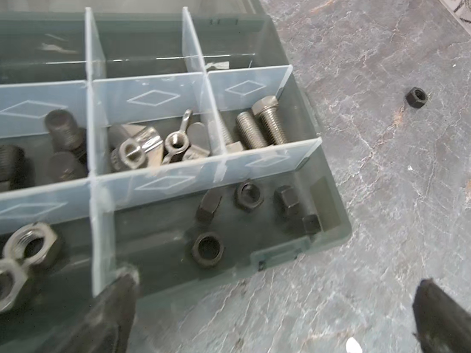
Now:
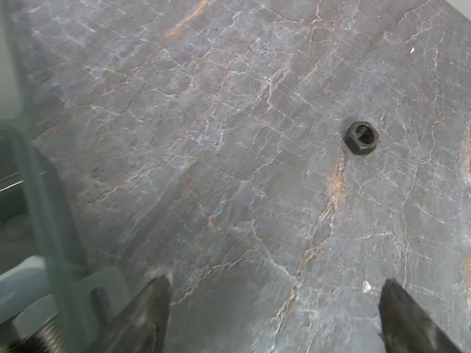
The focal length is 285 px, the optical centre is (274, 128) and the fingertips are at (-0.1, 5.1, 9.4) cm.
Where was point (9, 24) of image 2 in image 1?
out of view
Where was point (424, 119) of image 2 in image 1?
[456, 104]
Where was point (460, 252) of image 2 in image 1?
[466, 174]
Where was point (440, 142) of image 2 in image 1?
[464, 119]
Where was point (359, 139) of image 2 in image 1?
[416, 96]
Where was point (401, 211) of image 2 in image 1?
[434, 142]
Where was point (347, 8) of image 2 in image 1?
[416, 29]
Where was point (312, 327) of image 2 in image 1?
[379, 172]
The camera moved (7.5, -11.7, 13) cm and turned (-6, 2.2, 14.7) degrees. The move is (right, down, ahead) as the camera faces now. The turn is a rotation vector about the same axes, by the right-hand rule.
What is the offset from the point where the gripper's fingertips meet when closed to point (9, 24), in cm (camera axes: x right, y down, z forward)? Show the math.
Same point in image 1: out of view, so can't triangulate
Depth by eye ~ 17.9 cm
Right of the camera ~ -16.7 cm
Down from the camera ~ -6.1 cm
From the fingertips = (right, down, depth) - fingertips = (-16.7, -6.1, 17.9) - (-0.1, 5.1, 9.4) = (-16.6, -11.2, 8.5) cm
Would the fingertips close on that exact spot? no
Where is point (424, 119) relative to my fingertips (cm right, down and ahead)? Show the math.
Same point in image 1: (456, 104)
Lens distortion: small
Without the rotation = (456, 104) rotated by (6, -2.2, -14.7) degrees = (429, 30)
Shift in y = 30 - 119 = -89 px
Pixels from centre = 30 - 128 = -98 px
Depth = (focal length * move down - pixels from centre * move ahead) / shift = (285 * (-11.7) - (-98) * 13) / (-89) = (-3334.5 - (-1274)) / (-89) = -2060.5 / (-89) = 23.2 cm
Right of the camera = (x - centre x) * depth / focal length = (424 - 274) * 23.2 / 285 = 12.2 cm
Down from the camera = (y - centre y) * depth / focal length = (119 - 128) * 23.2 / 285 = -0.7 cm
From the fingertips = (right, down, depth) - fingertips = (12.2, -0.7, 23.2) - (-0.1, 5.1, 9.4) = (12.3, -5.8, 13.8) cm
Would the fingertips close on that exact spot? no
